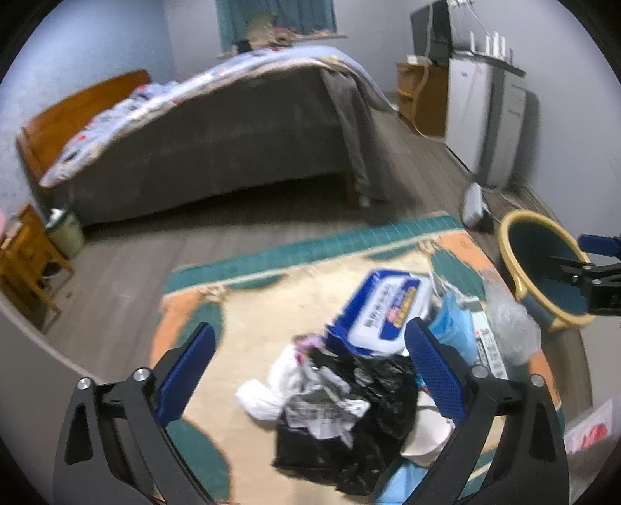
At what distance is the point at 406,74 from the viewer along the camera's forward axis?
1.18m

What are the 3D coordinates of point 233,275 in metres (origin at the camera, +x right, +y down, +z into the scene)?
(-0.115, 0.027, 0.342)

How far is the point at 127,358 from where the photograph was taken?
0.50 metres

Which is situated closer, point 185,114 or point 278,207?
point 185,114

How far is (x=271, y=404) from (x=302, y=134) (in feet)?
2.16

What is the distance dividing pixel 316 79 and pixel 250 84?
0.642 ft

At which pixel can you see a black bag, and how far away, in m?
(349, 427), 0.132 m

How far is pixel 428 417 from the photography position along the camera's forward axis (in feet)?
0.48

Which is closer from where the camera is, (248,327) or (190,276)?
(248,327)

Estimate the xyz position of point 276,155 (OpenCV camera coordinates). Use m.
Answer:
(-0.105, -0.312, 0.684)

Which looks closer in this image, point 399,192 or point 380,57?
point 399,192

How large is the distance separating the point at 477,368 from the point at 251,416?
0.23 metres

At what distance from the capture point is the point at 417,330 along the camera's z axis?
0.10 meters

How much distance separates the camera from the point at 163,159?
28.11 inches

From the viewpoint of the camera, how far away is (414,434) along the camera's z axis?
0.14 metres

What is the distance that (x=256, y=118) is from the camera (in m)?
0.61

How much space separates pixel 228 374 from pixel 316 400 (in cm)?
14.5

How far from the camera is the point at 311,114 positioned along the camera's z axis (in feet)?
1.93
